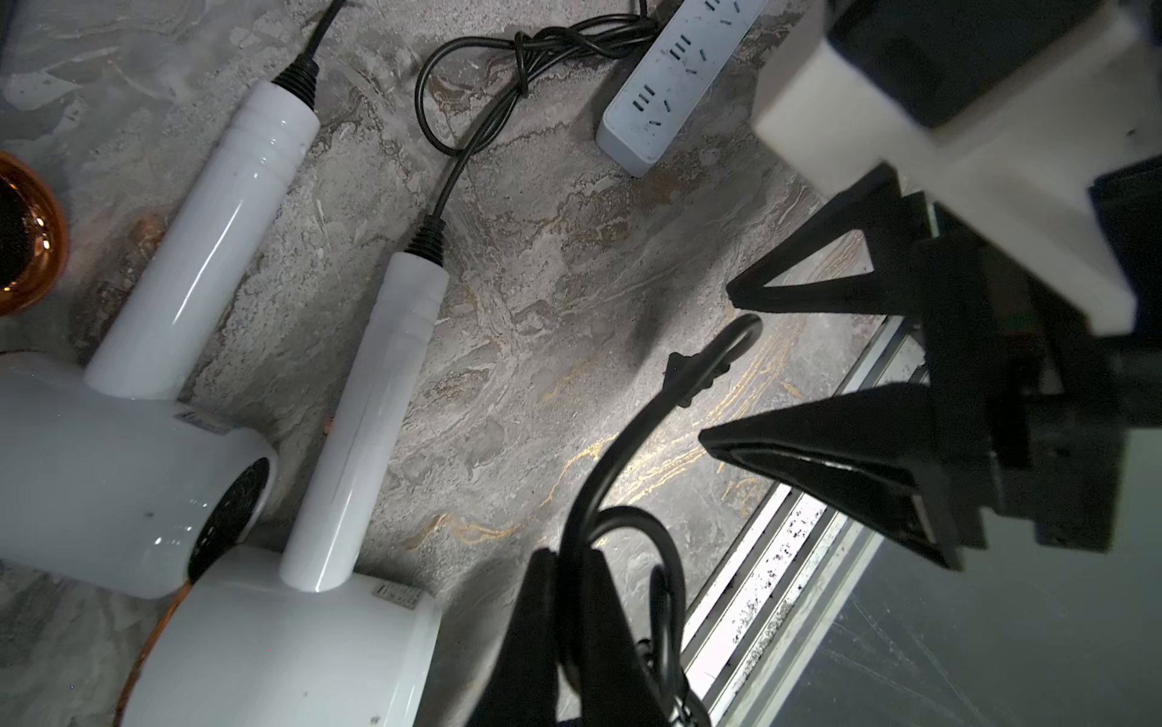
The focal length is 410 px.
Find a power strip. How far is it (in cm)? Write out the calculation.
Position in the image: (647, 112)
Opposite edges: (648, 50), (705, 91)
Span in pixels = sqrt((705 - 648)^2 + (91 - 50)^2) = 70 px
Actual span ≈ 4.3 cm
Depth = focal length * actual span / span in pixels = 410 * 4.3 / 70 = 25.2 cm
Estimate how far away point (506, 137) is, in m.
0.265
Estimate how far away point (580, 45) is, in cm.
26.4
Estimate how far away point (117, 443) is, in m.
0.167
